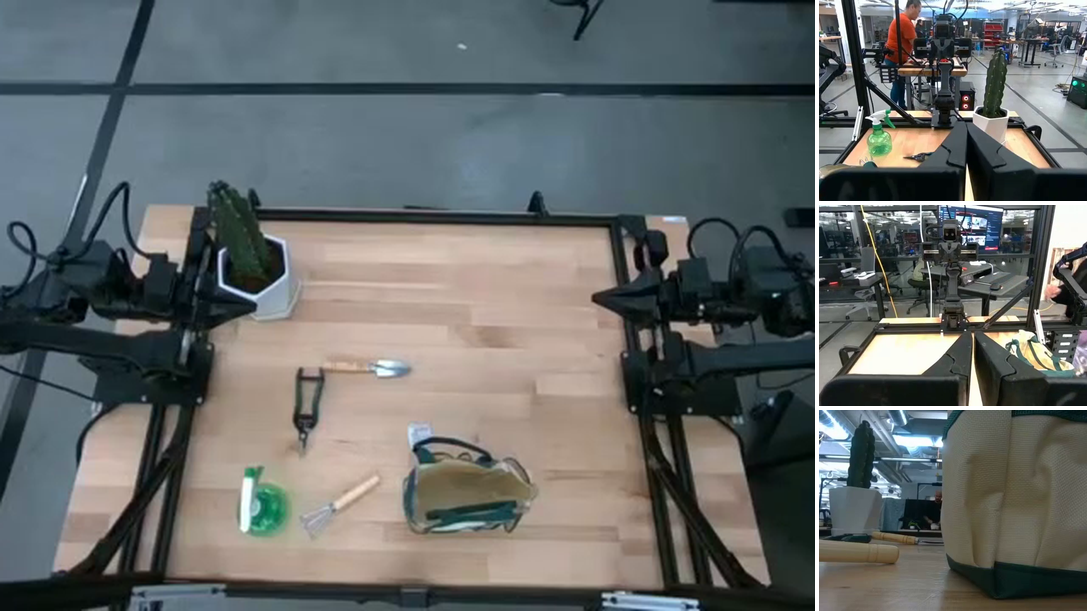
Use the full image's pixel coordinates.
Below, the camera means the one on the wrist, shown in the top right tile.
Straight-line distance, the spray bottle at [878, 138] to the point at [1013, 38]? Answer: 18.7 feet
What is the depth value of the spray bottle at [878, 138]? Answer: 2.1 feet
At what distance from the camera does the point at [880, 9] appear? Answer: 15.5 feet
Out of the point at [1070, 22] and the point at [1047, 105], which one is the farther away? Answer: the point at [1070, 22]
